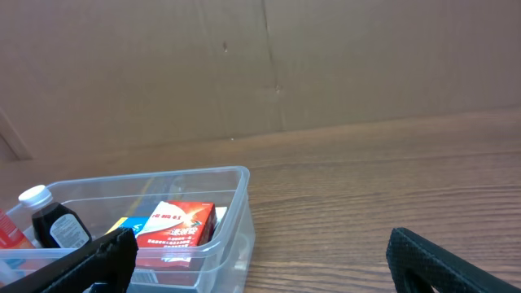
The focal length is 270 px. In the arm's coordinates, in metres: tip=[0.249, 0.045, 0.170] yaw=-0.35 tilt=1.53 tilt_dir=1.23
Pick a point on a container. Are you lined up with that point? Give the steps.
Container: at (106, 198)
Spot straight below the gripper: below the picture
Error right in the picture ≈ -0.257 m
Error up in the picture ≈ 0.240 m
Picture right, in the arm's axes = (cos(yaw), sin(yaw)) = (cos(-0.35), sin(-0.35)) = (0.939, -0.343)
Picture up, in the arm's axes = (-sin(yaw), cos(yaw)) = (0.343, 0.939)
Move = error right × picture right + error up × picture up = -0.257 × (0.939, -0.343) + 0.240 × (0.343, 0.939) = (-0.159, 0.314) m
Goal = tip + move = (0.249, 0.045) + (-0.159, 0.314) = (0.090, 0.359) m
Length of the move = √((-0.159)² + 0.314²) = 0.352 m
Lined up (within 0.02 m)? 0.352 ≥ 0.02, so no
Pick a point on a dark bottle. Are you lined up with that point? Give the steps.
Dark bottle: at (60, 229)
Spot straight below the gripper: below the picture
Error right in the picture ≈ -0.297 m
Error up in the picture ≈ 0.191 m
Picture right, in the arm's axes = (cos(yaw), sin(yaw)) = (cos(-0.35), sin(-0.35)) = (0.939, -0.343)
Picture up, in the arm's axes = (-sin(yaw), cos(yaw)) = (0.343, 0.939)
Move = error right × picture right + error up × picture up = -0.297 × (0.939, -0.343) + 0.191 × (0.343, 0.939) = (-0.213, 0.281) m
Goal = tip + move = (0.249, 0.045) + (-0.213, 0.281) = (0.036, 0.326) m
Length of the move = √((-0.213)² + 0.281²) = 0.353 m
Lined up (within 0.02 m)? 0.353 ≥ 0.02, so no
